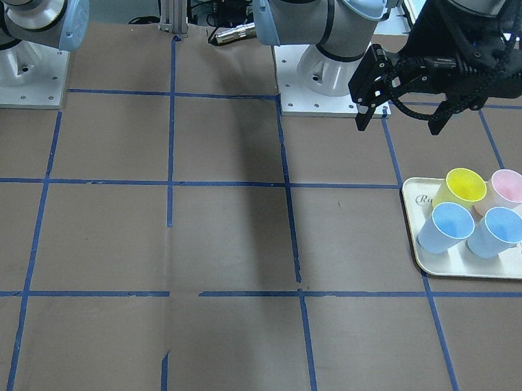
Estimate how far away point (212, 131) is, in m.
1.042
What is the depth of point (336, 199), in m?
0.970
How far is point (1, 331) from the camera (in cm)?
80.4
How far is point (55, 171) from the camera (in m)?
0.975
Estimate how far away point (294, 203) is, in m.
0.956
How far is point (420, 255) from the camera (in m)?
0.907
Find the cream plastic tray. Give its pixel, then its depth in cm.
(419, 194), 98.1 cm
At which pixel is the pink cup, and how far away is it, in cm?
(505, 188), 94.4 cm
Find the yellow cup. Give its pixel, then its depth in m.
(462, 186), 0.937 m
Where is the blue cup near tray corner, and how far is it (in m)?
(448, 222), 0.905 m
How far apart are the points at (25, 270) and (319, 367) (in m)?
0.544
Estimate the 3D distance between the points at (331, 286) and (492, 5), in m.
0.556
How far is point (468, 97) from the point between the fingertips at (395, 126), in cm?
8.1
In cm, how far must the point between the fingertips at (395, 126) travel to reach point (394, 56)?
11.0
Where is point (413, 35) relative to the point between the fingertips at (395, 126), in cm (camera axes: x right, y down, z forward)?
-2.6, -6.7, -10.9
